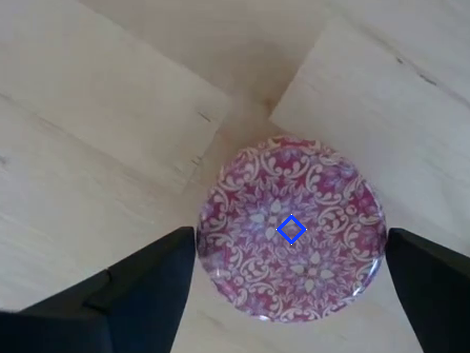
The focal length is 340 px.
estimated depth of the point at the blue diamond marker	10 centimeters
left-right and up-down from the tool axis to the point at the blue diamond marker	0 centimeters to the left, then 1 centimeter up
